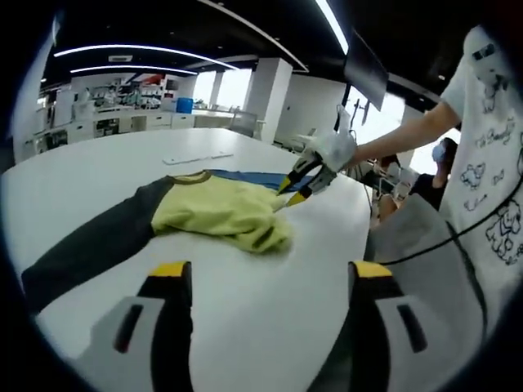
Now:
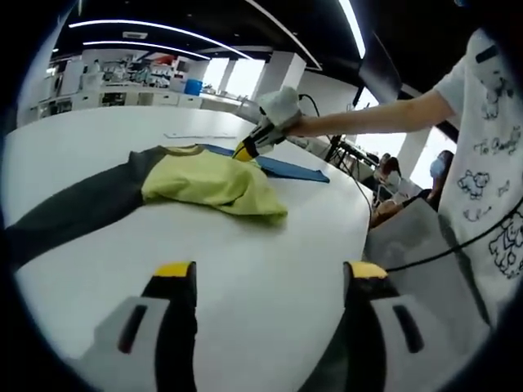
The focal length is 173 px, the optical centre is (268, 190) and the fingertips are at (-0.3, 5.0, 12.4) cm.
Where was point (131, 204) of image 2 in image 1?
[142, 239]
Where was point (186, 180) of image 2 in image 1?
[191, 212]
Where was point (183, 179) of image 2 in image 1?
[188, 210]
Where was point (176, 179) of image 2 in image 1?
[181, 210]
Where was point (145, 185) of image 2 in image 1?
[154, 218]
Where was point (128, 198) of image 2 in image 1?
[139, 233]
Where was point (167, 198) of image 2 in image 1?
[176, 229]
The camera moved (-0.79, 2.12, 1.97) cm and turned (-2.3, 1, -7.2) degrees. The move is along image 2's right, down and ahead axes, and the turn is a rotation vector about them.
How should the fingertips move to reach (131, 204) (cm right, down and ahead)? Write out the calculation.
In image 1: (142, 239)
Lens distortion: too large to triangulate
Estimated depth ≈ 19.0 cm
Right of the camera ≈ -19.8 cm
Down from the camera ≈ 2.0 cm
From the fingertips = (right, down, depth) − fingertips = (-19.8, 2.0, 19.0) − (-0.3, 5.0, 12.4) = (-19.5, -3.0, 6.6) cm
Between the fingers? no
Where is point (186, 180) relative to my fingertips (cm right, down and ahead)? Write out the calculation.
In image 1: (191, 212)
Lens distortion: too large to triangulate
Estimated depth ≈ 24.5 cm
Right of the camera ≈ -12.6 cm
Down from the camera ≈ -1.6 cm
From the fingertips = (right, down, depth) − fingertips = (-12.6, -1.6, 24.5) − (-0.3, 5.0, 12.4) = (-12.3, -6.6, 12.1) cm
Between the fingers? no
